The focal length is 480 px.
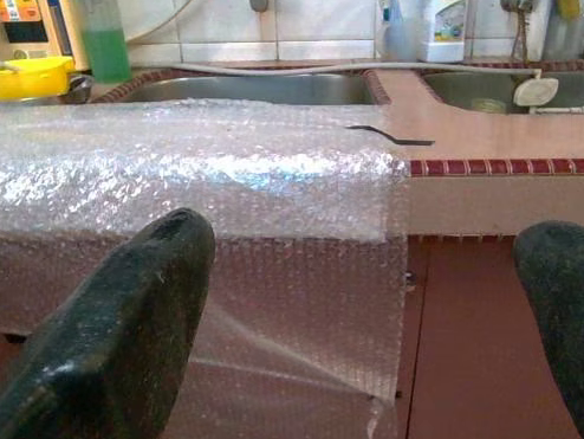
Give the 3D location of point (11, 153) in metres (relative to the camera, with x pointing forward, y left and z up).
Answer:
(0.464, 0.267, 0.063)

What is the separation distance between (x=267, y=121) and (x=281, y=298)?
186 mm

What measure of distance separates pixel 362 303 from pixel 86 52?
2.028ft

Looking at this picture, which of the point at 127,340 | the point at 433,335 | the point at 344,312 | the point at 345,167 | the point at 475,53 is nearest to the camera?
the point at 127,340

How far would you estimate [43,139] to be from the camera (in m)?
0.490

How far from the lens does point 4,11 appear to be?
0.755m

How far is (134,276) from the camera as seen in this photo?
71 millimetres

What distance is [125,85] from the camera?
2.600 ft

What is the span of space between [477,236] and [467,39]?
0.594 m

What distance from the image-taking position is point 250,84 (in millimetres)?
872

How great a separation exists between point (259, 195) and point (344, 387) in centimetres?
28.7

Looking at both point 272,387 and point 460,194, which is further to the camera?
point 272,387

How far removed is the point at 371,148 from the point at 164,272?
0.376 meters

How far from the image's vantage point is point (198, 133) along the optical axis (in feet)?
1.571

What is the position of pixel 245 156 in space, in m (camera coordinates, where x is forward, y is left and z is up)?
(0.437, 0.042, 0.058)

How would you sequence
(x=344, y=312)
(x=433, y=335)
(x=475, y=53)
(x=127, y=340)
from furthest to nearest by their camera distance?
1. (x=475, y=53)
2. (x=433, y=335)
3. (x=344, y=312)
4. (x=127, y=340)

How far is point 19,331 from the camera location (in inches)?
22.25

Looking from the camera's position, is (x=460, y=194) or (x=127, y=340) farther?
(x=460, y=194)

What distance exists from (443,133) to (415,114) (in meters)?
0.082

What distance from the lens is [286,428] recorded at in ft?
2.190

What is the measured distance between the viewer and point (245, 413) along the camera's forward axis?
0.657m

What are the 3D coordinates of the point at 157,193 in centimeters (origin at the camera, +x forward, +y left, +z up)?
(43.5, 12.0, 2.4)

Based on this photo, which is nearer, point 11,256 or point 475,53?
point 11,256
